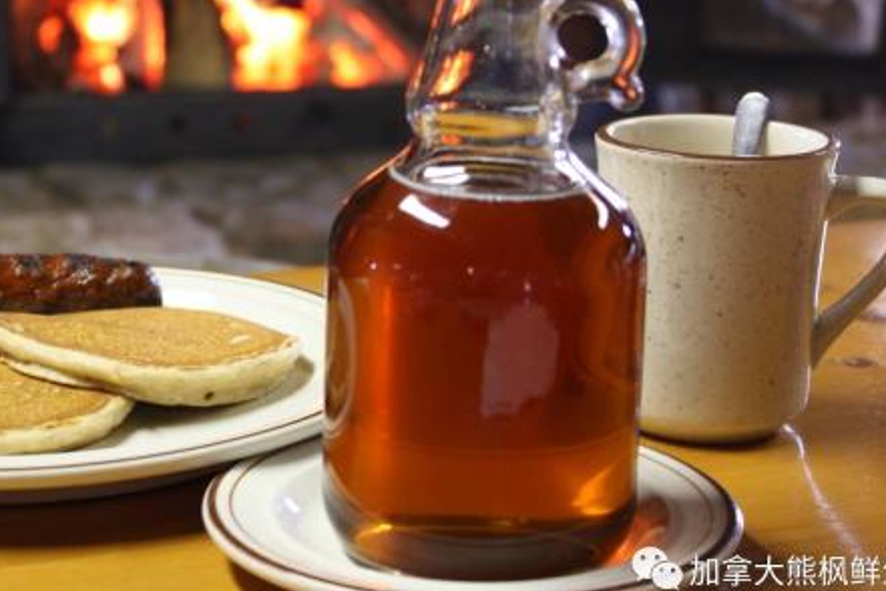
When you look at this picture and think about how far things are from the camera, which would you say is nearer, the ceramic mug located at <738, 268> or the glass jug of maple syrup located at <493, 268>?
I'd say the glass jug of maple syrup.
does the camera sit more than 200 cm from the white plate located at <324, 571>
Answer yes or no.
no
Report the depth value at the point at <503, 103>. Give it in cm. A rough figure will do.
Depth: 86 cm.
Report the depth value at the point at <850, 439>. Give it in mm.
It's about 1018 mm away.
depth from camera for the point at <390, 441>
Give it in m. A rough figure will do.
Roughly 0.86 m.
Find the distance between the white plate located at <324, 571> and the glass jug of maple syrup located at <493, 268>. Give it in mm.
approx 98 mm
